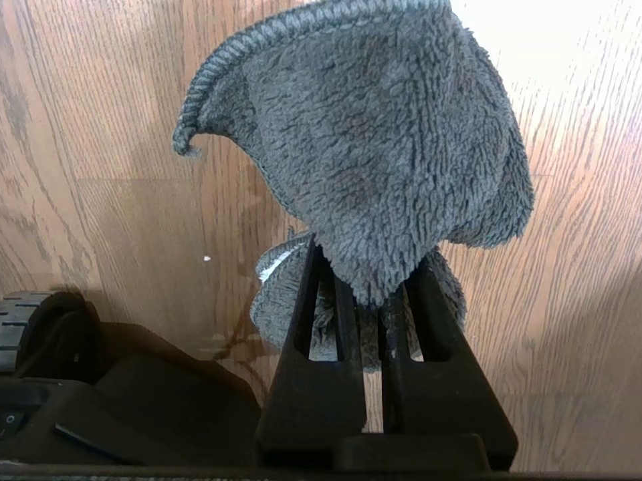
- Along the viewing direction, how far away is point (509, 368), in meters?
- About 0.557 m.
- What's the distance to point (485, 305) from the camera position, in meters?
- About 0.515 m.
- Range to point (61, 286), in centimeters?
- About 54.5 cm.
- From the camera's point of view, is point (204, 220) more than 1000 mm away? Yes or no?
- No.
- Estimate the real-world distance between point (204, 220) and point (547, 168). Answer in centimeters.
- About 37.8 cm.
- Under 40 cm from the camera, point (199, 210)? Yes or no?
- No.
